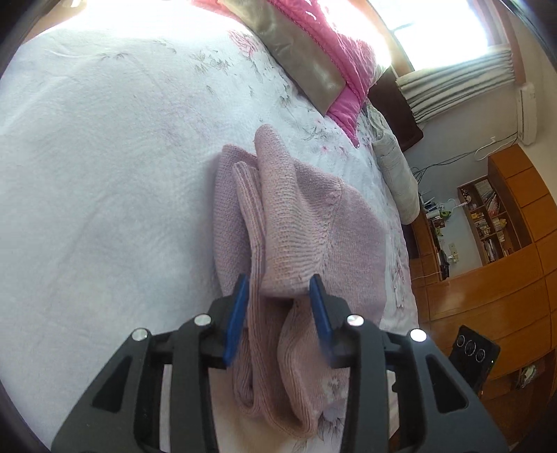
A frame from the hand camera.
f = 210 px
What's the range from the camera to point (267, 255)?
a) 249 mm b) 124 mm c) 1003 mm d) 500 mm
b) 124 mm
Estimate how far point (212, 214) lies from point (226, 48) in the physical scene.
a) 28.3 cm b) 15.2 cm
a) 28.3 cm
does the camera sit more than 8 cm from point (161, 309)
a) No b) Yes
b) Yes
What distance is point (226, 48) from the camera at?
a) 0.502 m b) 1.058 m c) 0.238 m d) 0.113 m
c) 0.238 m
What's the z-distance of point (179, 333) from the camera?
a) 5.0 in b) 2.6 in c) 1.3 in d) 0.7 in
b) 2.6 in
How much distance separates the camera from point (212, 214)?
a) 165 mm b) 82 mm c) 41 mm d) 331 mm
a) 165 mm
